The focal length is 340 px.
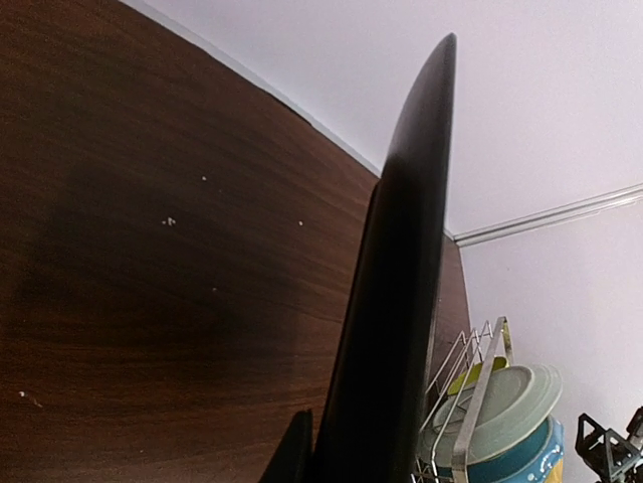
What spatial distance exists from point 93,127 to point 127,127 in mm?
25

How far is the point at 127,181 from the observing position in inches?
7.31

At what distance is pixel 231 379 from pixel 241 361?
0.016 m

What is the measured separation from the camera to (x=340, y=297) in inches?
13.75

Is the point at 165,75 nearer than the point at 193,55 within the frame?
Yes

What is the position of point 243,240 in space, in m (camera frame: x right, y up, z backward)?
(-0.067, 0.009, -0.259)

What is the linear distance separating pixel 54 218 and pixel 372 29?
316 mm

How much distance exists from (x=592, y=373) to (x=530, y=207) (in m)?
0.431

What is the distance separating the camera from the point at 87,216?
16.0cm

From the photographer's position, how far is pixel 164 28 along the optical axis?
22.7 centimetres

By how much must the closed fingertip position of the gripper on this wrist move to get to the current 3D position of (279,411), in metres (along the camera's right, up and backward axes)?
(-0.041, -0.072, -0.152)

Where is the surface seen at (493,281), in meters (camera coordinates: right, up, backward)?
(0.426, -0.076, -0.809)

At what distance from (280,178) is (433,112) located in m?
0.257

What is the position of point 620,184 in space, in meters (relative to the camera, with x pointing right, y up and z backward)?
(0.704, 0.163, -0.600)

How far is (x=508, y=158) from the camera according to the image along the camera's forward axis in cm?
51.8

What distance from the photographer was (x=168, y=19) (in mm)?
235

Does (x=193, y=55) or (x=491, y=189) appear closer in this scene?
(x=193, y=55)

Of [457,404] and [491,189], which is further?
[491,189]

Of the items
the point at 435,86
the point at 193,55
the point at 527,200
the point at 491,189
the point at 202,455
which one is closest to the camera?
the point at 435,86

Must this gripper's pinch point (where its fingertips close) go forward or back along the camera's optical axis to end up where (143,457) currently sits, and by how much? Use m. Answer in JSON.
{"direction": "forward", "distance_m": 0.057}

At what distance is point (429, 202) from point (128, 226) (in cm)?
18.6

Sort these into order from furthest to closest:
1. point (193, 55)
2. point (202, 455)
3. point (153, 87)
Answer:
point (193, 55)
point (153, 87)
point (202, 455)

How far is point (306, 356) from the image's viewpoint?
286mm

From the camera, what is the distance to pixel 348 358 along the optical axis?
0.208 feet

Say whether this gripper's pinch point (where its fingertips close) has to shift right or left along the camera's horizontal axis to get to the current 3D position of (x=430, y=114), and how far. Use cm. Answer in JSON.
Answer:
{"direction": "right", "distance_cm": 2.2}

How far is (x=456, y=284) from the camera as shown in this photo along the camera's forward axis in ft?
2.410

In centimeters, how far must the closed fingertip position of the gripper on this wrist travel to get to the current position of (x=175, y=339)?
13.9
